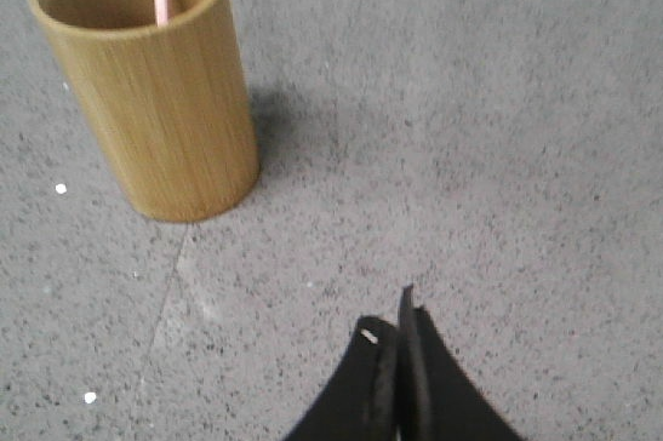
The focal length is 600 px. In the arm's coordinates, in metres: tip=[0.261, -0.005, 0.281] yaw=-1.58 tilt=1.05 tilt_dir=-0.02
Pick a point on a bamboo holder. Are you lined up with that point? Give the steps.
Bamboo holder: pixel (160, 90)
Spot straight below the gripper: below the picture
Gap right in the picture ≈ -0.100 m
Gap up in the picture ≈ 0.156 m
Picture right, in the arm's axes = (cos(yaw), sin(yaw)) = (cos(-1.58), sin(-1.58)) = (-0.009, -1.000)
Picture up, in the arm's axes = (-sin(yaw), cos(yaw)) = (1.000, -0.009)
Move = gap right · picture right + gap up · picture up = -0.100 · (-0.009, -1.000) + 0.156 · (1.000, -0.009) = (0.157, 0.099) m
Goal = tip + move = (0.261, -0.005) + (0.157, 0.099) = (0.418, 0.094) m
Distance to move = √(0.157² + 0.099²) = 0.186 m
Lined up (within 0.02 m)? 0.186 ≥ 0.02, so no
